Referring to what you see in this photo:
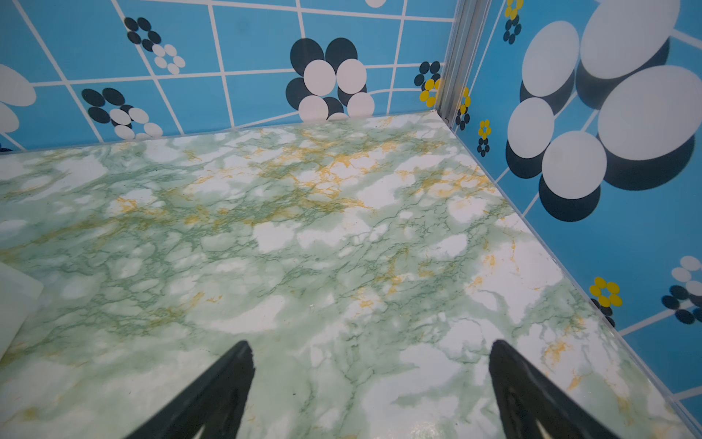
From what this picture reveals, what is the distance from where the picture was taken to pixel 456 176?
1.156 feet

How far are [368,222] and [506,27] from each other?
34.6cm

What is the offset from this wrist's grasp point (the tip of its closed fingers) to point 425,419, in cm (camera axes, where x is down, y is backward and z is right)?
(9.1, -8.5, 4.7)

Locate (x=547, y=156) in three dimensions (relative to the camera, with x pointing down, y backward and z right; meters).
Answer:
(-0.071, -0.327, 0.247)

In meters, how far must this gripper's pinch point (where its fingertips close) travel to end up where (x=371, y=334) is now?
0.13

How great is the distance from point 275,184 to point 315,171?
5.8 centimetres

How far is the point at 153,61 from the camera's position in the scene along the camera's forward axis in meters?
0.36

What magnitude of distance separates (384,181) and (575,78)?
0.25 metres

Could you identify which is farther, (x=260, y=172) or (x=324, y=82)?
(x=324, y=82)

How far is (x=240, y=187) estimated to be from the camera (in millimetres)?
324

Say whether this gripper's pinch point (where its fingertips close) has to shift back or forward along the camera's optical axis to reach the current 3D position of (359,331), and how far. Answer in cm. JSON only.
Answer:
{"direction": "forward", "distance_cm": 12.1}

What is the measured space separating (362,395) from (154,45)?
48.9 cm

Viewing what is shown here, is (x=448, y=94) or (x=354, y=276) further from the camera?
(x=448, y=94)

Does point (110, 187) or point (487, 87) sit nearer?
point (110, 187)

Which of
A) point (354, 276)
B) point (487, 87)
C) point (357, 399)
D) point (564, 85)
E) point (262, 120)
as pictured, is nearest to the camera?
point (357, 399)

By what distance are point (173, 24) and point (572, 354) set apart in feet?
1.91

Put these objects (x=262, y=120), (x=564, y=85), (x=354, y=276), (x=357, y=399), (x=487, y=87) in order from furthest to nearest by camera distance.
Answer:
(x=262, y=120), (x=487, y=87), (x=564, y=85), (x=354, y=276), (x=357, y=399)

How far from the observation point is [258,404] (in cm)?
18.1

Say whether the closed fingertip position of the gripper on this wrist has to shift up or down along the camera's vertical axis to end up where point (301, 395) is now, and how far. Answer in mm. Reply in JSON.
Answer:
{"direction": "down", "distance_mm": 79}

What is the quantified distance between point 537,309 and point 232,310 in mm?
284

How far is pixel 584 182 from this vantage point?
0.942 ft

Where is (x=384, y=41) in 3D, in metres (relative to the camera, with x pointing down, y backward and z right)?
(-0.275, -0.421, 0.038)

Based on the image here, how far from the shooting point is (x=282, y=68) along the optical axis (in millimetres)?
408

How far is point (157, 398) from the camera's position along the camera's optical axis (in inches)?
7.16

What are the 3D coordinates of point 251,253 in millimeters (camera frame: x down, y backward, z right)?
(40, -261, -119)

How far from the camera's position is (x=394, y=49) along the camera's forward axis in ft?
1.42

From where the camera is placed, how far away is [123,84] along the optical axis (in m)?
0.37
